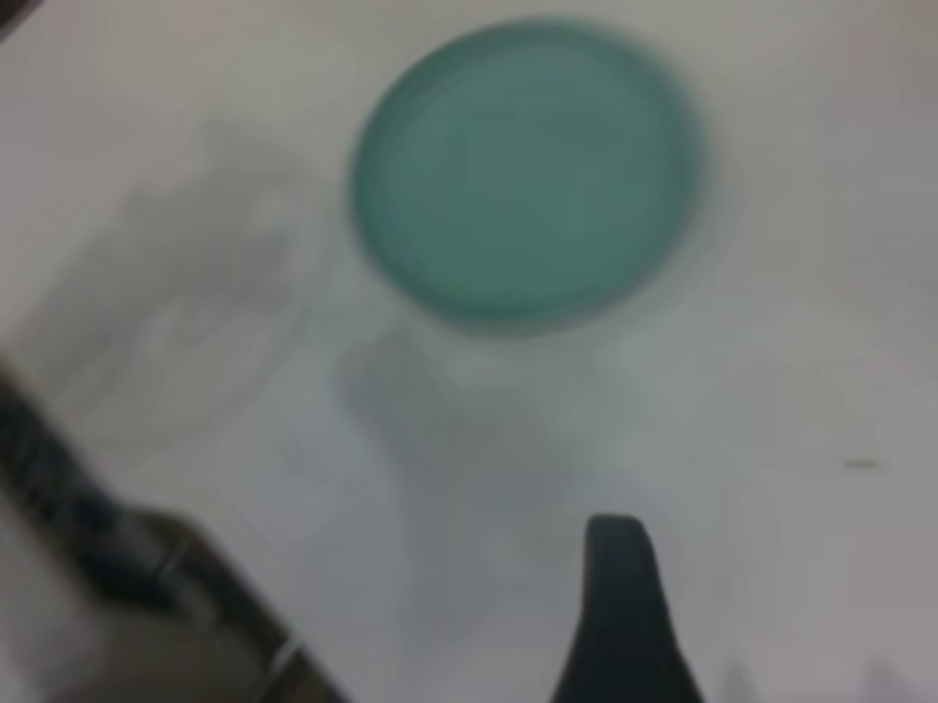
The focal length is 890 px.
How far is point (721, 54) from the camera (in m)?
0.503
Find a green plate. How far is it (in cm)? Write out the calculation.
Location: (525, 175)
Endpoints: (352, 184), (697, 159)
Span in pixels = sqrt((697 - 352)^2 + (184 - 159)^2) = 346 px
Physical span: about 19.5 cm
Distance from the camera = focal length * physical span / span in pixels = 890 * 19.5 / 346 = 50.2 cm
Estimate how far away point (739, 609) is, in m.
0.384
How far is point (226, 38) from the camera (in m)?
0.635
